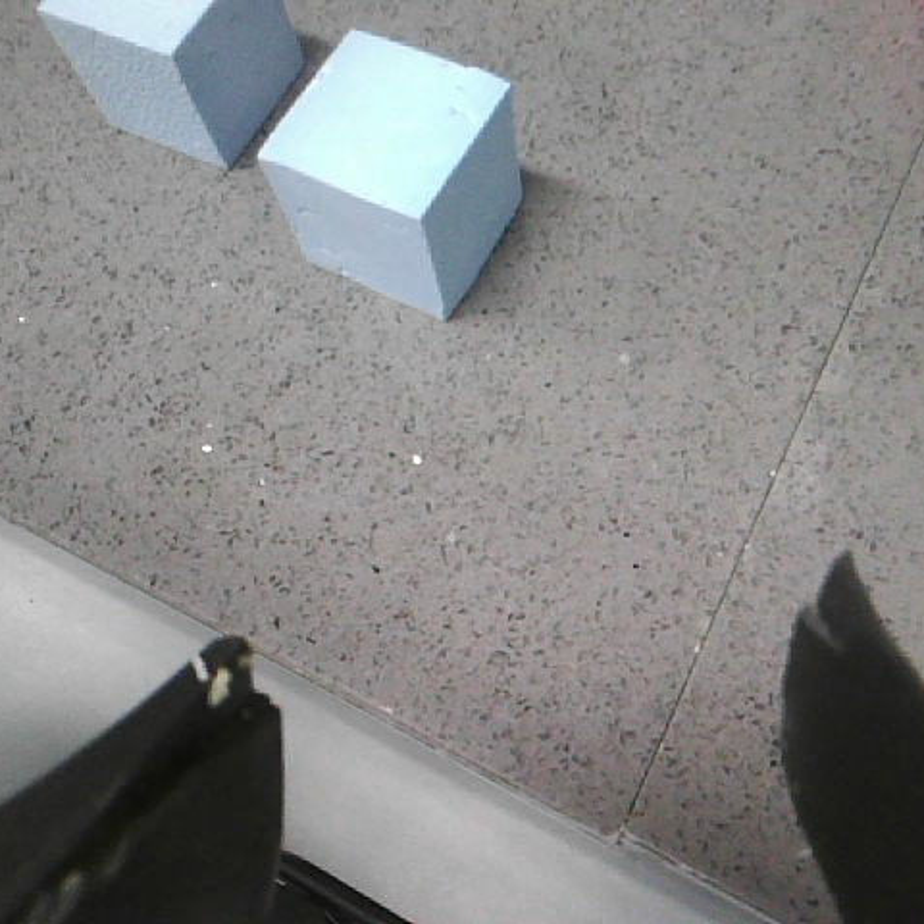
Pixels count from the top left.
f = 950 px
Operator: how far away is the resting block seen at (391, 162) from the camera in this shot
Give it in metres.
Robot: 0.297 metres
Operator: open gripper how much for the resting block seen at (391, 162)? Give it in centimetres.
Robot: 8.6 centimetres
